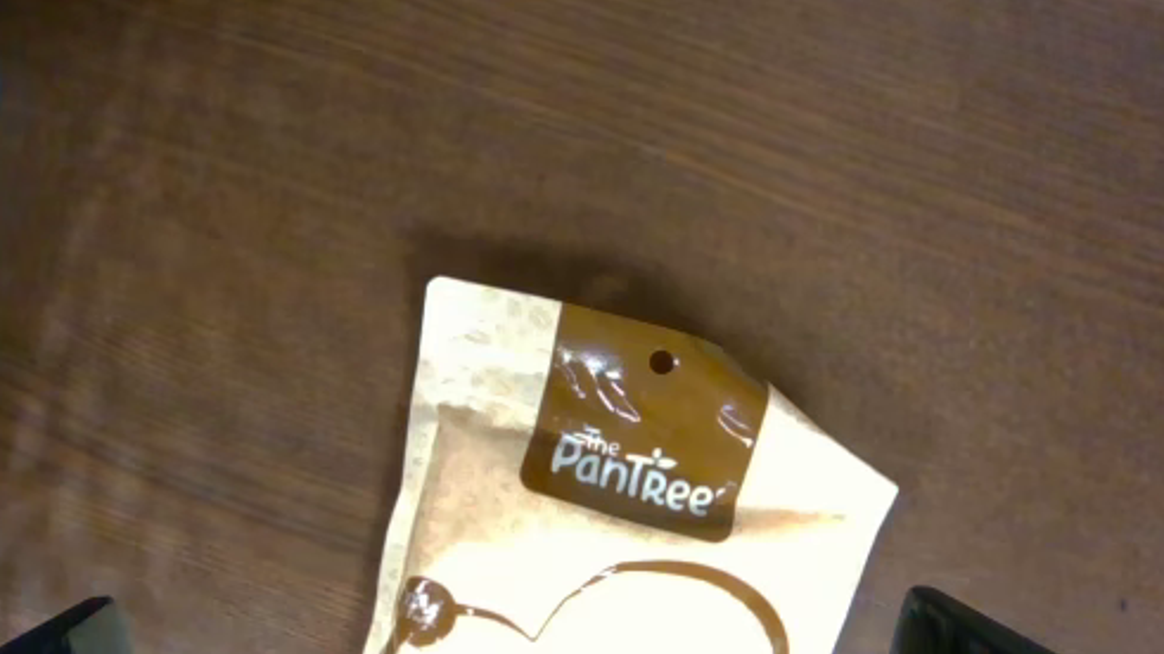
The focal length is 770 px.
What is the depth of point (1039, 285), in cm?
27.1
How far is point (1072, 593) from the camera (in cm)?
26.7
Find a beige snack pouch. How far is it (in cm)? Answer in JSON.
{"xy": [638, 517], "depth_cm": 24.8}
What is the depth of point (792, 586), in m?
0.242
